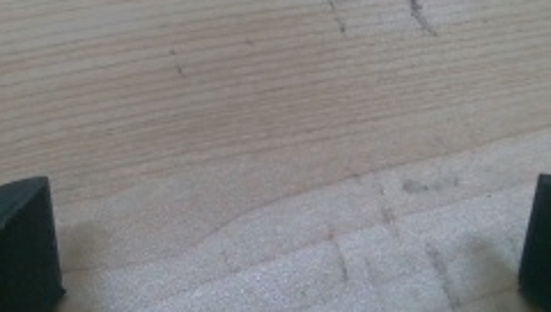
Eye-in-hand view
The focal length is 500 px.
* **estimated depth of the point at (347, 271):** 10.0 cm
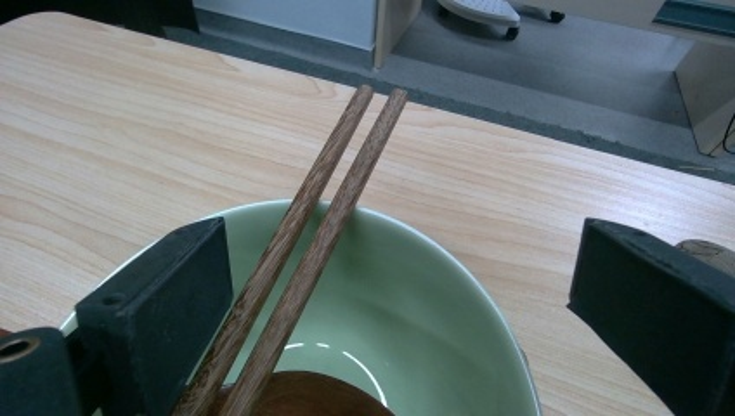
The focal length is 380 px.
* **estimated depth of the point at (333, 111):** 27.1 cm
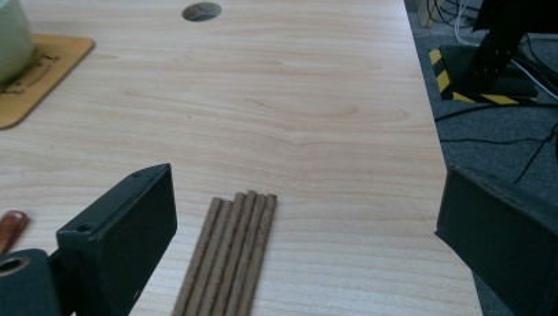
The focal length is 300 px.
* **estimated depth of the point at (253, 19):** 35.6 cm
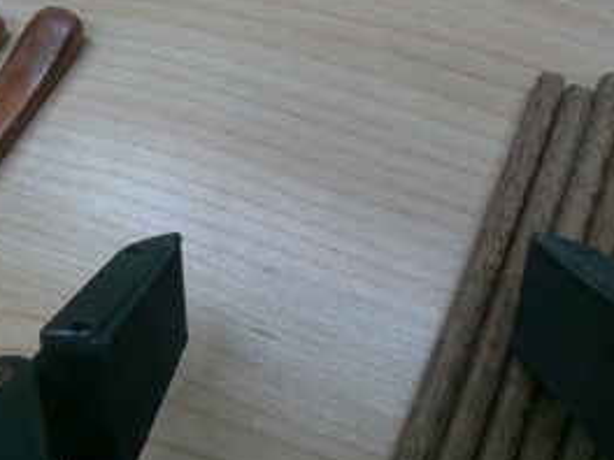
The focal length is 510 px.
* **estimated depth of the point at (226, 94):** 13.9 cm
